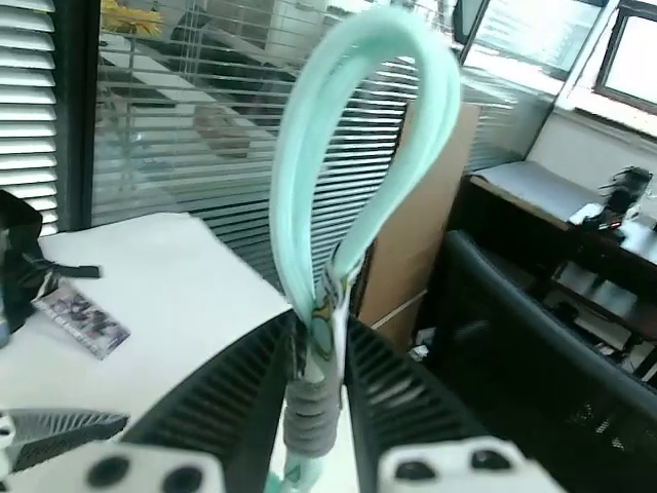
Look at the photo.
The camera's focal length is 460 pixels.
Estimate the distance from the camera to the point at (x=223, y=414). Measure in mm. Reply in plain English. Looks like 91 millimeters.
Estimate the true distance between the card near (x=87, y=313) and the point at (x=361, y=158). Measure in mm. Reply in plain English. Close to 715 millimeters.
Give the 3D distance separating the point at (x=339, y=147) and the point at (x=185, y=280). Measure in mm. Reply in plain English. I'd say 501 millimeters.
